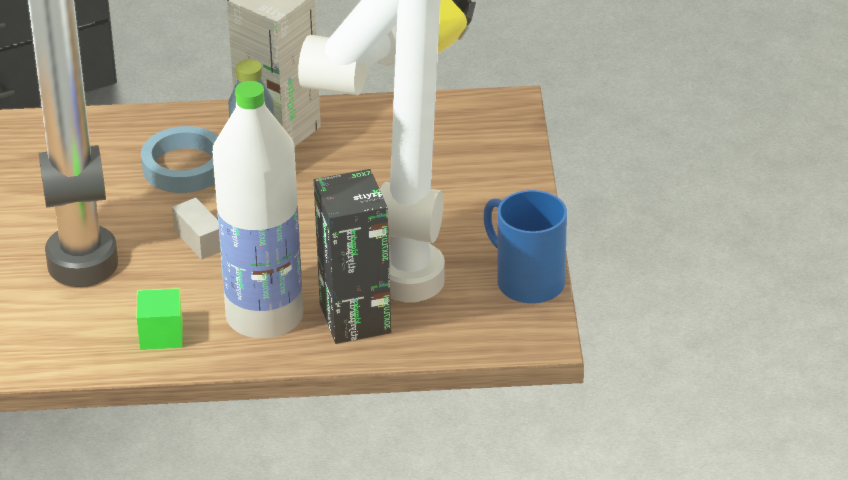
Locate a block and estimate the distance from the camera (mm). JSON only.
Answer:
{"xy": [159, 319], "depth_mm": 2981}

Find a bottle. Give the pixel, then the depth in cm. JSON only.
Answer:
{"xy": [258, 219], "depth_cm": 291.3}

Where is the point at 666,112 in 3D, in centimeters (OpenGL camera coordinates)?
(43.0, 22.6, -478.9)

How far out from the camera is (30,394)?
295.9 cm

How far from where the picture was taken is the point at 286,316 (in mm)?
3012

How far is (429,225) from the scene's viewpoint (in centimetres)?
299.3

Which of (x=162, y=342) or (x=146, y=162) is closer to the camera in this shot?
(x=162, y=342)

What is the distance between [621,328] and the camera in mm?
4337

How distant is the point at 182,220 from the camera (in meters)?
3.136

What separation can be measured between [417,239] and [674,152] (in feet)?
5.723

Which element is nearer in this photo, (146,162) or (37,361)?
(37,361)

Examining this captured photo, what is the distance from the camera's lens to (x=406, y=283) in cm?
304.1

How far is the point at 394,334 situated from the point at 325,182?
0.200m

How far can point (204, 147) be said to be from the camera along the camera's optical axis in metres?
3.286

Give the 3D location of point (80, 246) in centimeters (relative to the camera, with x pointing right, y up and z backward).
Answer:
(-39.1, -0.7, -307.3)

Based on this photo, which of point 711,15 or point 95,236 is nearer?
point 95,236

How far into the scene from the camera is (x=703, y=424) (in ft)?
13.644

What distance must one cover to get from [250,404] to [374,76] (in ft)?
2.930

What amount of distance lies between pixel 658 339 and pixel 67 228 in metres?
1.487
